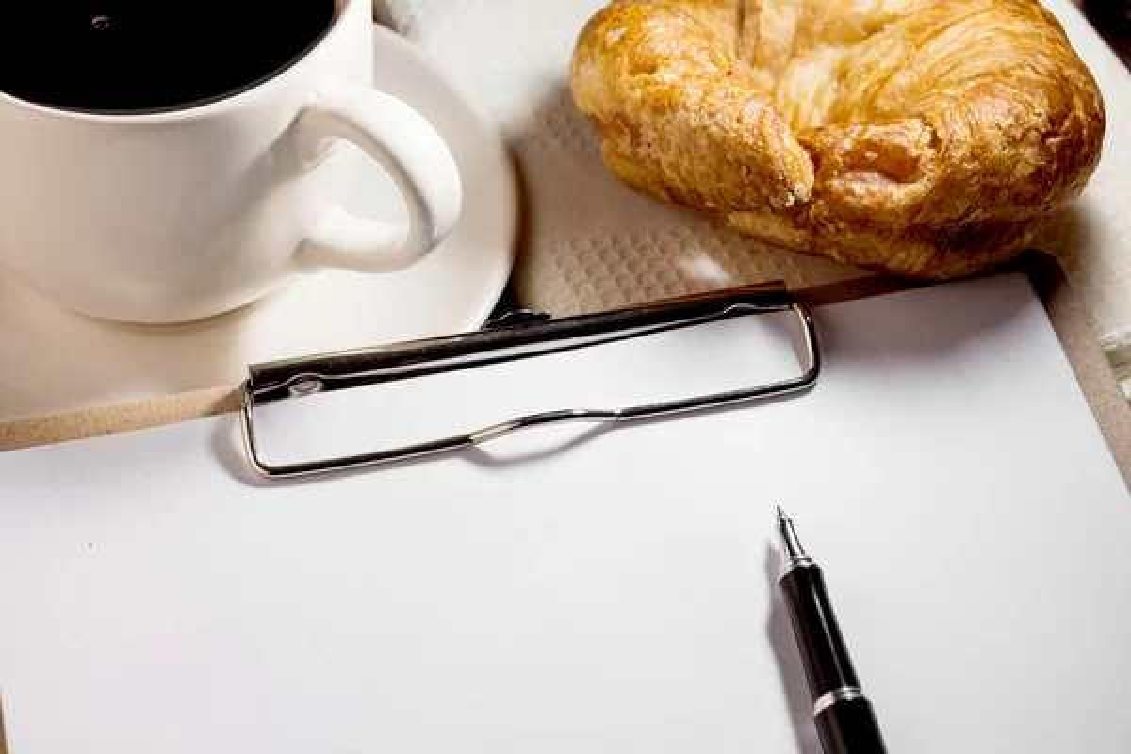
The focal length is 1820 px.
What distance separates the pen barrel at pixel (817, 632) from the camera? A rough figure will do. Approximately 388 millimetres.
What is the distance between the camera and the metal clipboard clip at pixel (506, 351)? A rough figure will do. Approximately 421 millimetres.
Straight-line distance, the cup handle at pixel (400, 163) to the metal clipboard clip at pixel (506, 351)? A rough figure will do. Approximately 57 millimetres.
